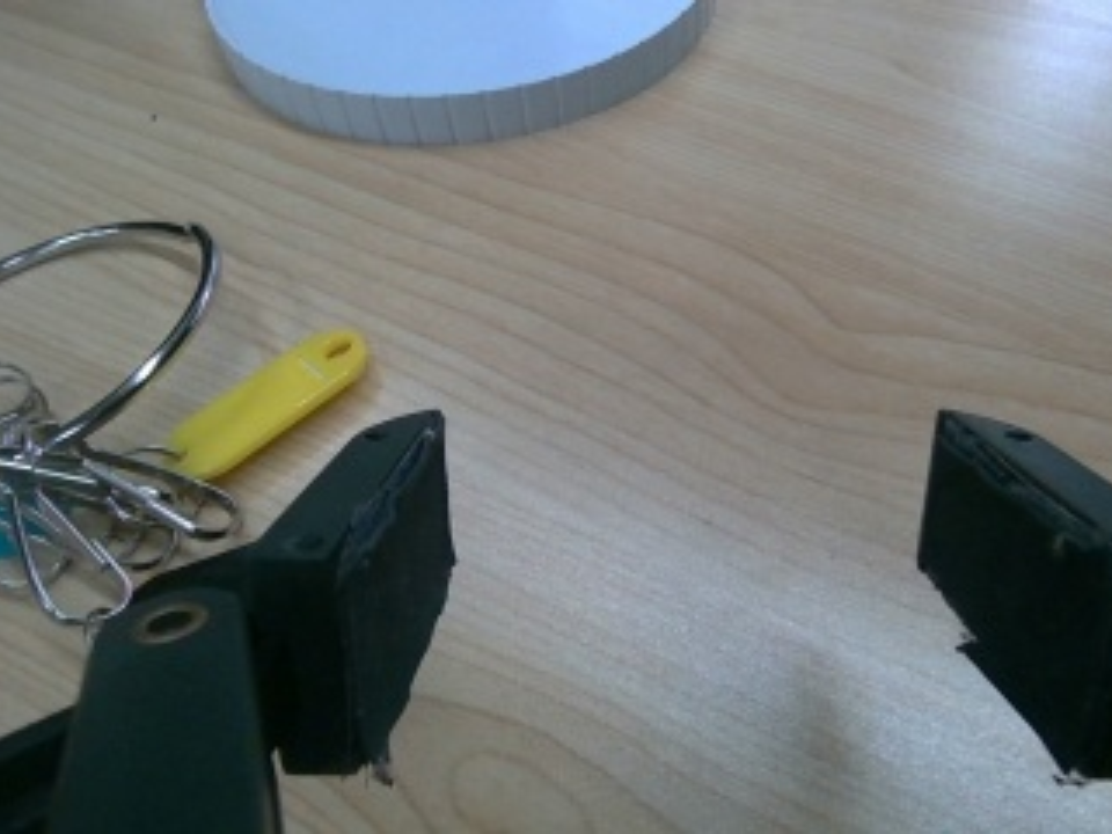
### Quick one: depth of the yellow tag at (293, 387)? Tell me briefly.
The depth is 163mm.

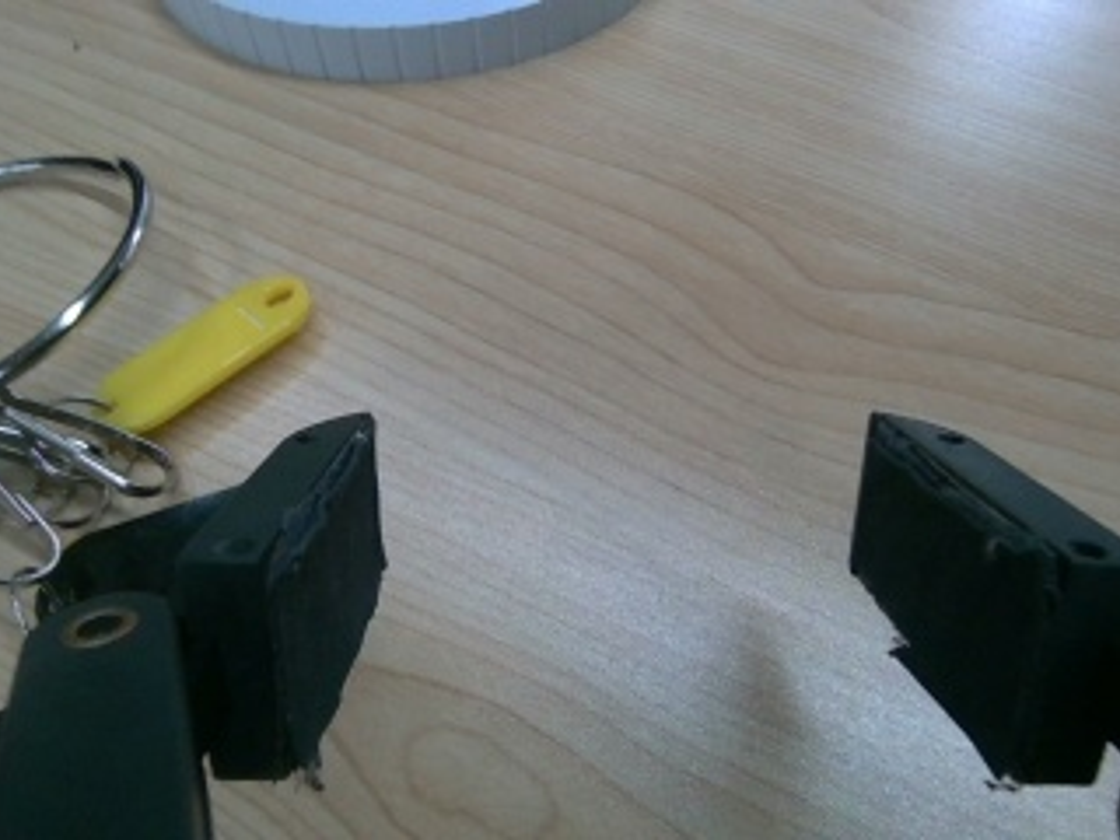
### Quick one: depth of the yellow tag at (211, 348)? Tell me briefly.
The depth is 151mm.

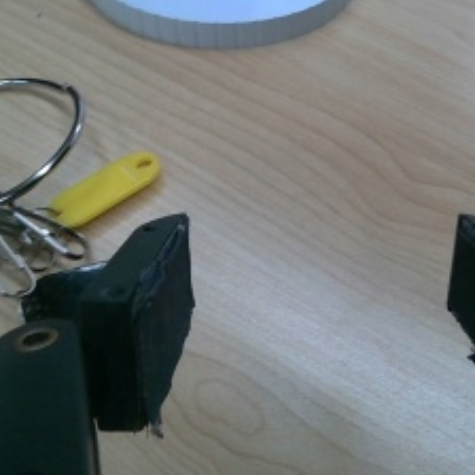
### Quick one: depth of the yellow tag at (128, 174)? Tell me briefly.
The depth is 188mm.

